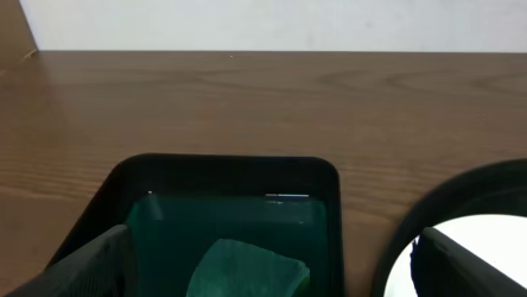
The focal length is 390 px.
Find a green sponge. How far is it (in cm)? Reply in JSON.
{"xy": [246, 280], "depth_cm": 23.6}
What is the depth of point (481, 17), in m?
0.55
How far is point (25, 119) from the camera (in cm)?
48.7
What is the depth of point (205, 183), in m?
0.34
